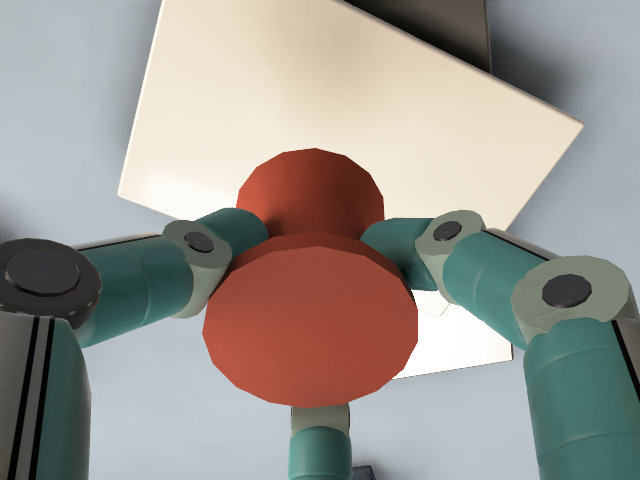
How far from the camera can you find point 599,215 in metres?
0.246

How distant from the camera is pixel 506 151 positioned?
20.6 centimetres

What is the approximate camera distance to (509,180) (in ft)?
0.700

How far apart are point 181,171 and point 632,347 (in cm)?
19.2

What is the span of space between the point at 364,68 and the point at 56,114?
15.2 centimetres

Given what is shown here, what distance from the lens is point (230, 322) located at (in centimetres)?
10.9

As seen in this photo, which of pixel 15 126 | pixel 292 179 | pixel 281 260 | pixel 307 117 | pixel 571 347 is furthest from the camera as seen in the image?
pixel 15 126

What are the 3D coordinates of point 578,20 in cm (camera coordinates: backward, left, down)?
(-19.9, -11.0, -9.4)

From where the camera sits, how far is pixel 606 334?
0.066 meters

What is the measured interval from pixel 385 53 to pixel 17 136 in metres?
0.186

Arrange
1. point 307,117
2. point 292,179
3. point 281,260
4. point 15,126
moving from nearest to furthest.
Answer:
point 281,260 < point 292,179 < point 307,117 < point 15,126

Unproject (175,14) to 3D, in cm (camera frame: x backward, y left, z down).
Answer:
(-18.2, 5.6, -8.8)

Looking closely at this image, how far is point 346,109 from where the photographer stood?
19.9 cm

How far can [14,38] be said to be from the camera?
21.0cm

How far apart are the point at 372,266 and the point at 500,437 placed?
0.994 ft

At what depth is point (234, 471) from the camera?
14.72 inches

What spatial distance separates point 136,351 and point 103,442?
0.352 ft

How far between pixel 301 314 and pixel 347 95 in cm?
11.9

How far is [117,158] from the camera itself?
0.782 ft

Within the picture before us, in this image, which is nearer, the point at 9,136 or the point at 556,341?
the point at 556,341

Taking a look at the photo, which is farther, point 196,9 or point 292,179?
point 196,9

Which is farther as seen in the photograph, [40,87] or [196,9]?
[40,87]

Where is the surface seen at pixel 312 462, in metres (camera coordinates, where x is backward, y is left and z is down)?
(-0.123, 0.002, 0.059)
